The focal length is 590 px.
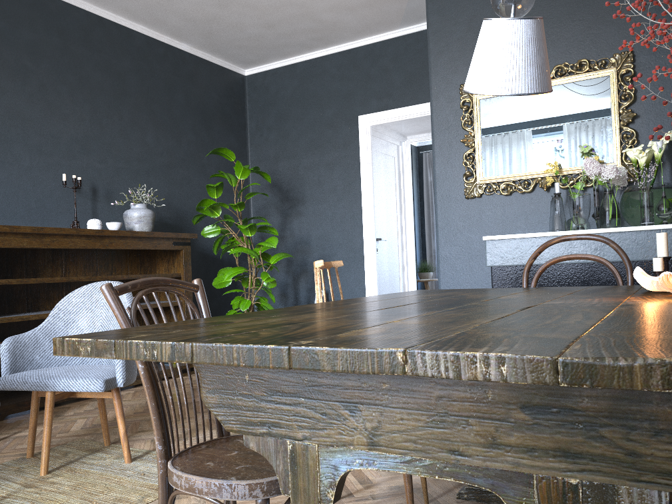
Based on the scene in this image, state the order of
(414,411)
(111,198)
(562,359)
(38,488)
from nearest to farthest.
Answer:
(562,359) < (414,411) < (38,488) < (111,198)

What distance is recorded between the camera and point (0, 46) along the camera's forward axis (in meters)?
4.07

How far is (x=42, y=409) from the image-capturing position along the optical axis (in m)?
3.77

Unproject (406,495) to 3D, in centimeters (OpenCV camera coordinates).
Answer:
(21, 72, 174)

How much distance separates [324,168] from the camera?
5889 mm

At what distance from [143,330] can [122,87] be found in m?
4.44

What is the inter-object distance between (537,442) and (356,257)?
495 cm

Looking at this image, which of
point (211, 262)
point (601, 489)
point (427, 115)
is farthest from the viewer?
point (211, 262)

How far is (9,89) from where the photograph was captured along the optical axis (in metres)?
4.11

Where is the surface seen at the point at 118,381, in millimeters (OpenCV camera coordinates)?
(-930, 552, 2509)

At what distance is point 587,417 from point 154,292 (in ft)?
3.61

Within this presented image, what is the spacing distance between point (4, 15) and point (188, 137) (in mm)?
1822

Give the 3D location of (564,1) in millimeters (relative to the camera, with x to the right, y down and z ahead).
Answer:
(1412, -1548, 3684)

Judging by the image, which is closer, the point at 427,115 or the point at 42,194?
the point at 42,194

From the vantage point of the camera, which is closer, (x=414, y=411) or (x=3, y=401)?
(x=414, y=411)

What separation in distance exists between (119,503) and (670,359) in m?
2.09

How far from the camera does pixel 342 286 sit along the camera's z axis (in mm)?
5775

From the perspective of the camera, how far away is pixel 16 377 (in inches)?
101

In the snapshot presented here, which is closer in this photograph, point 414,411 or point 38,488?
point 414,411

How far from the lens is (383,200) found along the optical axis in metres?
6.01

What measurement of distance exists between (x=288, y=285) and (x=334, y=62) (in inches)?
89.8

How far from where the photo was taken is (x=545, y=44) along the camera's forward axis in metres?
0.76

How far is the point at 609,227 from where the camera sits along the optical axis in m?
3.24
